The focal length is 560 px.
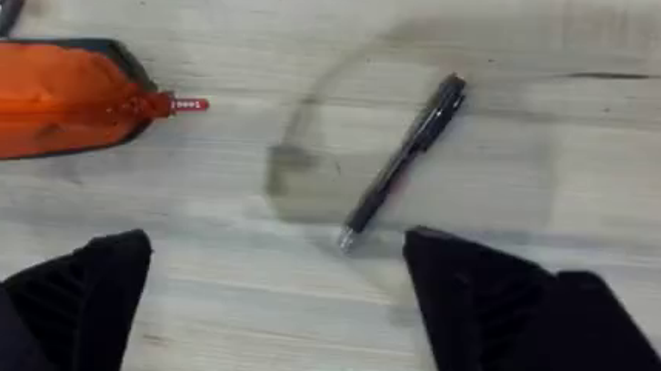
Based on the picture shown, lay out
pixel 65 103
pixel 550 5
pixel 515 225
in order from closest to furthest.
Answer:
pixel 65 103, pixel 550 5, pixel 515 225

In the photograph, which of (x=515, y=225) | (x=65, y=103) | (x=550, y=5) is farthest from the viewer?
(x=515, y=225)

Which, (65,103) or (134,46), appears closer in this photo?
(65,103)

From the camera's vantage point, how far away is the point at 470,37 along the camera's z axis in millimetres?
392

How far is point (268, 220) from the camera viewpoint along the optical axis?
421 millimetres

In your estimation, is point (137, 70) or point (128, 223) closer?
point (137, 70)

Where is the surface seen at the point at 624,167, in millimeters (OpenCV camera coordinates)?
(198, -12, 405)

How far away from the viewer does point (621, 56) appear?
1.284 feet

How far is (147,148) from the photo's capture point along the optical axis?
1.358 feet

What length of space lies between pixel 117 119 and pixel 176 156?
56 millimetres

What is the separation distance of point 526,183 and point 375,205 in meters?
0.105

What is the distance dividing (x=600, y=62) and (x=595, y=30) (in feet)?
0.069

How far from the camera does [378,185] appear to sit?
40.9 centimetres

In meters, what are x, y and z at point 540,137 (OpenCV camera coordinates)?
(0.142, -0.032, 0.403)

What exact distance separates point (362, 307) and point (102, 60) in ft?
0.847

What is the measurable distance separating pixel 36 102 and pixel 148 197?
11.4 cm

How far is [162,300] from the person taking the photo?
43.7cm

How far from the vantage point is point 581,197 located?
1.345ft

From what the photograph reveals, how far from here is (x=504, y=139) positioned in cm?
40.4

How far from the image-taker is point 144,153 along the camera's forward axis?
16.34 inches

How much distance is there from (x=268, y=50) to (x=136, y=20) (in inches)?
3.87

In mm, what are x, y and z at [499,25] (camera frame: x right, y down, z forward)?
(111, -106, 390)
